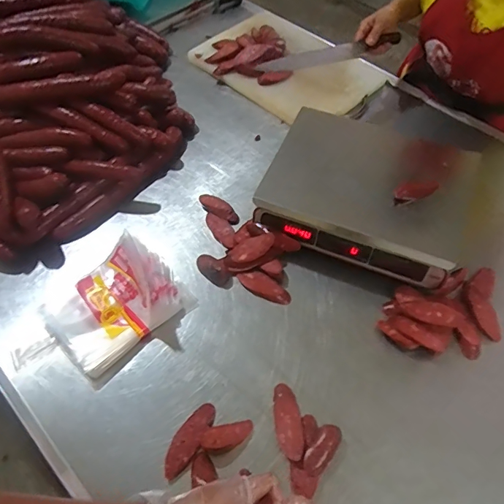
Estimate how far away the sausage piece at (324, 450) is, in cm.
62.8
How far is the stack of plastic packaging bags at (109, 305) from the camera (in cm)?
74.1
